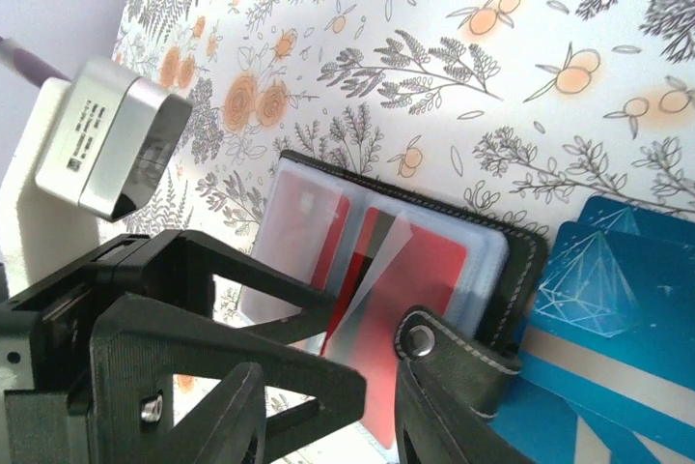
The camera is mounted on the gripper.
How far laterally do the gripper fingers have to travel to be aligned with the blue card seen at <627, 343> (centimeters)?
right: 8.5 cm
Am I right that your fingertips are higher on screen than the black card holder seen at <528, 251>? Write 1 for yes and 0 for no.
0
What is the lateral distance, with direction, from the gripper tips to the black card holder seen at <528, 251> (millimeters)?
right: 65 mm
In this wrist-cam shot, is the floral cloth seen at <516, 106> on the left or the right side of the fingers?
right
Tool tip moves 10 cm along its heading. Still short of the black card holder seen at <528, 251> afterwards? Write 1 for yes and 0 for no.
0
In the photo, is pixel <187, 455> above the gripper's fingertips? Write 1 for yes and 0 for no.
0
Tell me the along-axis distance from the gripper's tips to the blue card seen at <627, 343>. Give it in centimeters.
2.5 cm
